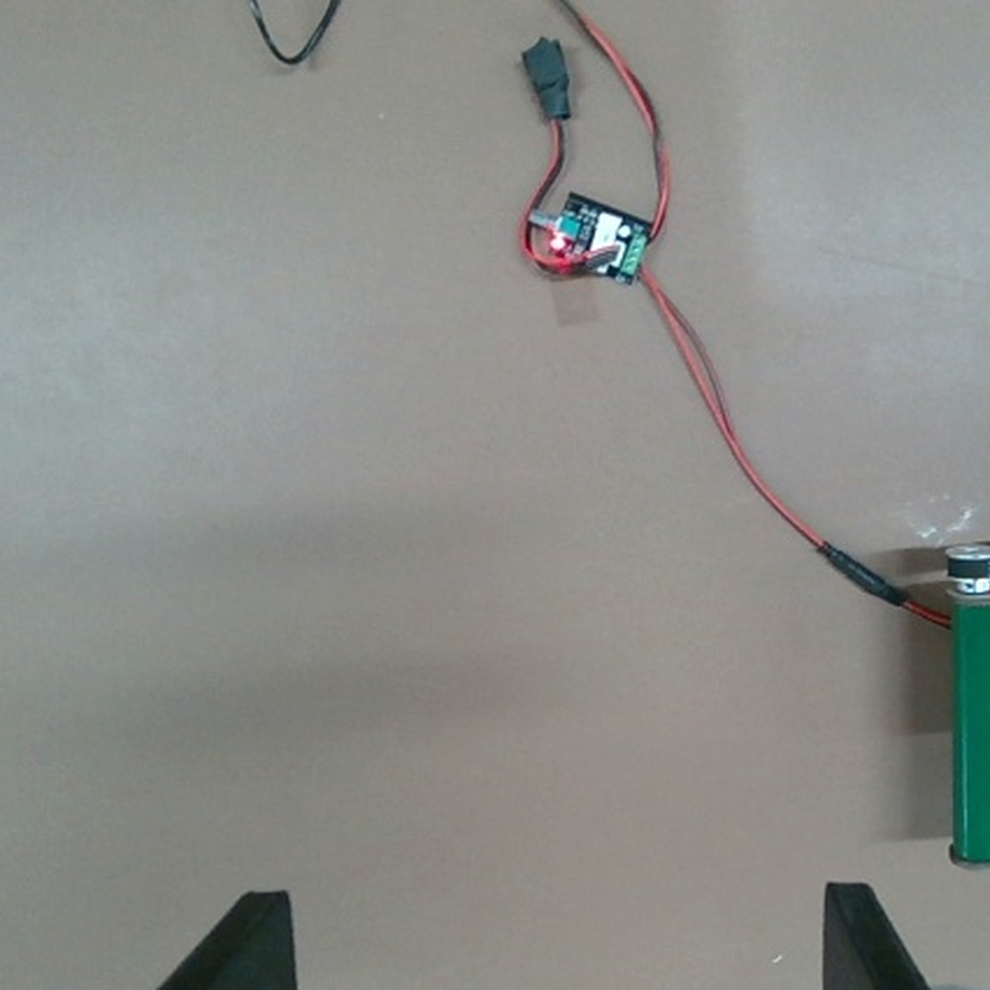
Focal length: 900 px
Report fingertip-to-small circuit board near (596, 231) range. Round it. 41 cm.
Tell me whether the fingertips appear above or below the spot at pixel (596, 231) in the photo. Below.
